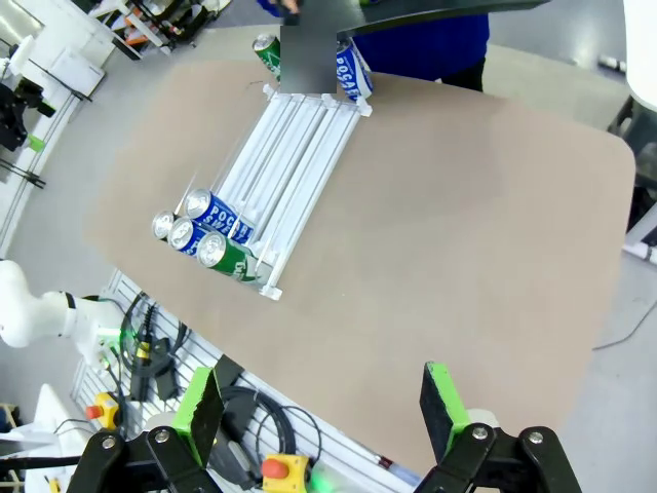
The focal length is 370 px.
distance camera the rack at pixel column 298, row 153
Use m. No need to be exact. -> 0.67 m
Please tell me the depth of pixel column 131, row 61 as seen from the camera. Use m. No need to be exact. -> 2.99 m
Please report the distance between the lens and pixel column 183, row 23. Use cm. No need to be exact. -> 254 cm
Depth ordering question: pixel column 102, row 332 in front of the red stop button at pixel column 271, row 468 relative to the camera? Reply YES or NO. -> NO
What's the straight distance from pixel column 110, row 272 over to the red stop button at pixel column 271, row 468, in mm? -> 2086 mm
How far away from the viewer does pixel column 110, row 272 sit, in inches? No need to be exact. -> 85 in
